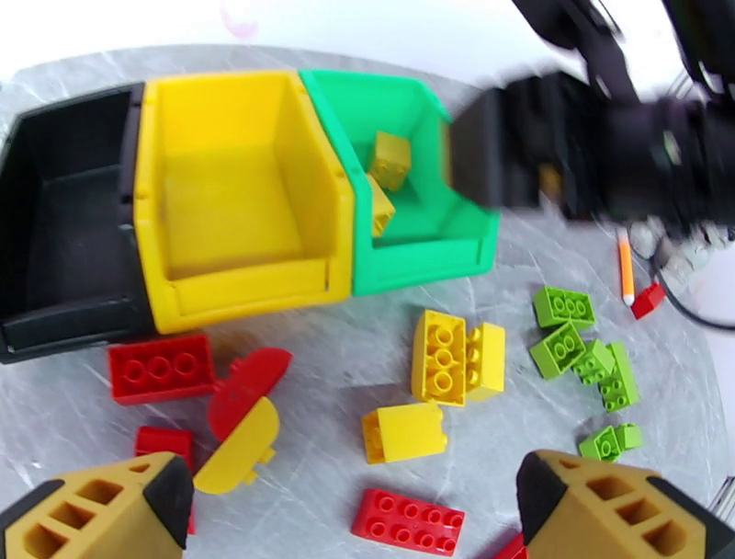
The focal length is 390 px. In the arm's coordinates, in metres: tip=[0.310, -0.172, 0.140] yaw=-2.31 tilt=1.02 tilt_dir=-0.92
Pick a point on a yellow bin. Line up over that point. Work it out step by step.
Yellow bin: pixel (248, 295)
Going straight down, the gripper lands at: (293, 481)
Gap right in the image ≈ -0.036 m
Gap up in the image ≈ 0.101 m
Image right, in the arm's axes = (cos(yaw), sin(yaw)) = (cos(-2.31), sin(-2.31)) = (-0.674, -0.739)
Image up, in the arm's axes = (-sin(yaw), cos(yaw)) = (0.739, -0.674)
Move = gap right × image right + gap up × image up = -0.036 × (-0.674, -0.739) + 0.101 × (0.739, -0.674) = (0.099, -0.041) m
Goal = tip + move = (0.310, -0.172) + (0.099, -0.041) = (0.409, -0.213) m
Distance to move = √(0.099² + (-0.041)²) = 0.107 m
Lined up before moving (within 0.02 m)? 0.107 ≥ 0.02, so no
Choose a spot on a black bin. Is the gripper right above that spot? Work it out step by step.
Black bin: pixel (64, 323)
Going straight down, the gripper lands at: (293, 481)
Gap right in the image ≈ -0.146 m
Gap up in the image ≈ 0.065 m
Image right, in the arm's axes = (cos(yaw), sin(yaw)) = (cos(-2.31), sin(-2.31)) = (-0.674, -0.739)
Image up, in the arm's axes = (-sin(yaw), cos(yaw)) = (0.739, -0.674)
Move = gap right × image right + gap up × image up = -0.146 × (-0.674, -0.739) + 0.065 × (0.739, -0.674) = (0.146, 0.064) m
Goal = tip + move = (0.310, -0.172) + (0.146, 0.064) = (0.456, -0.108) m
Distance to move = √(0.146² + 0.064²) = 0.159 m
Lined up (within 0.02 m)? 0.159 ≥ 0.02, so no
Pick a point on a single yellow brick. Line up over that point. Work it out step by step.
Single yellow brick: pixel (404, 433)
Going straight down, the gripper lands at: (293, 481)
Gap right in the image ≈ 0.057 m
Gap up in the image ≈ 0.029 m
Image right, in the arm's axes = (cos(yaw), sin(yaw)) = (cos(-2.31), sin(-2.31)) = (-0.674, -0.739)
Image up, in the arm's axes = (-sin(yaw), cos(yaw)) = (0.739, -0.674)
Move = gap right × image right + gap up × image up = 0.057 × (-0.674, -0.739) + 0.029 × (0.739, -0.674) = (-0.017, -0.062) m
Goal = tip + move = (0.310, -0.172) + (-0.017, -0.062) = (0.293, -0.234) m
Distance to move = √((-0.017)² + (-0.062)²) = 0.064 m
Lined up before moving (within 0.02 m)? 0.064 ≥ 0.02, so no
